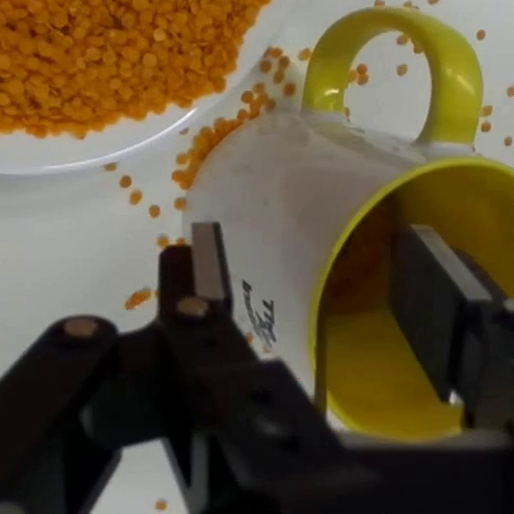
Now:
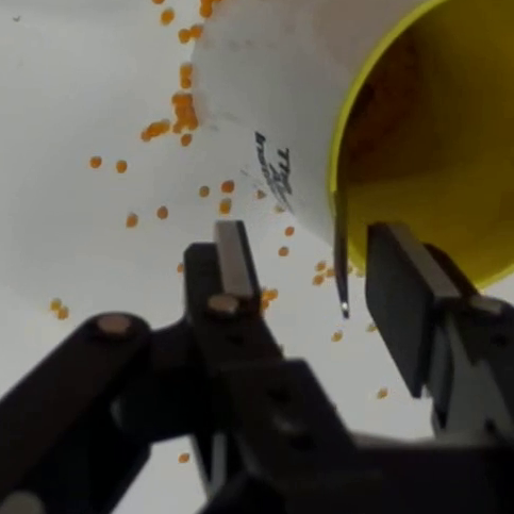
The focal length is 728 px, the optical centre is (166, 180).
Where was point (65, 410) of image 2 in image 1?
on the gripper
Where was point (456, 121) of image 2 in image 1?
hidden
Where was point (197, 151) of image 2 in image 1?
hidden
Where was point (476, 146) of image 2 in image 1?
hidden
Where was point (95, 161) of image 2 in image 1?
hidden
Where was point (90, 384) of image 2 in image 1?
on the gripper
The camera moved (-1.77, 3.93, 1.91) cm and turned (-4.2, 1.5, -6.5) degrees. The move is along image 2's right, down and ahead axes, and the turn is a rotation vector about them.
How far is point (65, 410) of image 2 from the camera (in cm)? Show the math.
Same point in image 1: it moves with the camera, so can't triangulate
Depth by eye ≈ 9.9 cm
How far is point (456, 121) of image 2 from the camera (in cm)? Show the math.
Same point in image 1: hidden, so can't triangulate
Depth by eye ≈ 22.8 cm
